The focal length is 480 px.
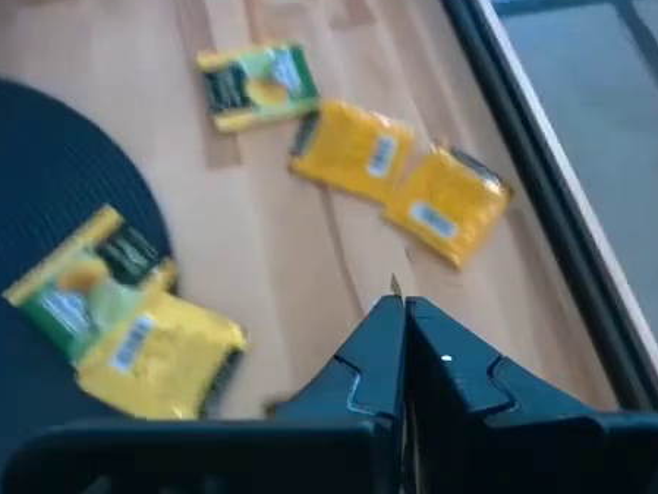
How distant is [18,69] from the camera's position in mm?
348

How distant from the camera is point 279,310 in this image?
0.293 meters

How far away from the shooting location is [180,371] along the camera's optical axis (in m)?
0.270

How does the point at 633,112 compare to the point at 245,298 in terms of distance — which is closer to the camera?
the point at 245,298

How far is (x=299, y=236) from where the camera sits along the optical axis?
310 mm

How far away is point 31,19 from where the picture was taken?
364 mm

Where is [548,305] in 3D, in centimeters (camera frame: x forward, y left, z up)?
(29.6, -14.2, -3.8)

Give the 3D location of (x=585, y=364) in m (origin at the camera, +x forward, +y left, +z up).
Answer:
(0.284, -0.160, -0.073)

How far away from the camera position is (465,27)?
361 millimetres

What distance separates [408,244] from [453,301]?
0.047 meters

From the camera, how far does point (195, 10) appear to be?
1.221 ft

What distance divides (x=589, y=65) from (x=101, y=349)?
5.405 ft

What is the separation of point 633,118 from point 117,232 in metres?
1.572

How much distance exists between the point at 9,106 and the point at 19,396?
0.638 feet

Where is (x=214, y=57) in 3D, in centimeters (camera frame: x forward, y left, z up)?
(35.3, 8.3, 13.9)

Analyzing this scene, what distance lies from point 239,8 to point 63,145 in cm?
16.7

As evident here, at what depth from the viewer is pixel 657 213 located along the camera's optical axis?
1278mm

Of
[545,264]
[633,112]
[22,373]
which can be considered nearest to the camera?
[22,373]

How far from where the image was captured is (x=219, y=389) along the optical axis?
0.268 metres

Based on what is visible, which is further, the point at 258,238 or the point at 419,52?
the point at 419,52

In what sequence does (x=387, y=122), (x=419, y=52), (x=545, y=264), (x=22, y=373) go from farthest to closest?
1. (x=419, y=52)
2. (x=387, y=122)
3. (x=545, y=264)
4. (x=22, y=373)

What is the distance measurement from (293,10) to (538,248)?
0.260m
